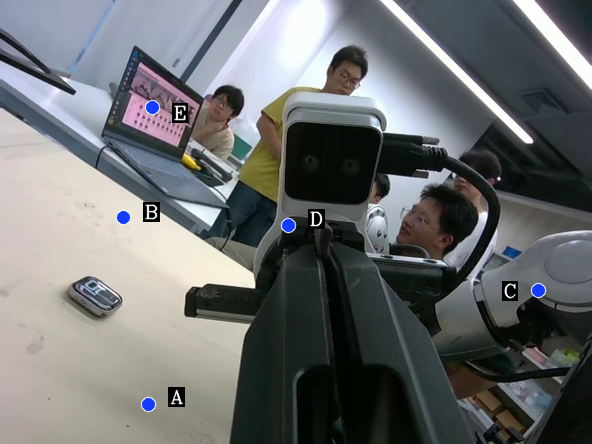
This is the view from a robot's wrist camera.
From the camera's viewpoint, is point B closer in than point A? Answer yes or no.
No.
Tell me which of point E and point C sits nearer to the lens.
Point C.
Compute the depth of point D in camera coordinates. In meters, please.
0.169m.
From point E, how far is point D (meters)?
0.909m.
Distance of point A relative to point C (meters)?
0.295m.
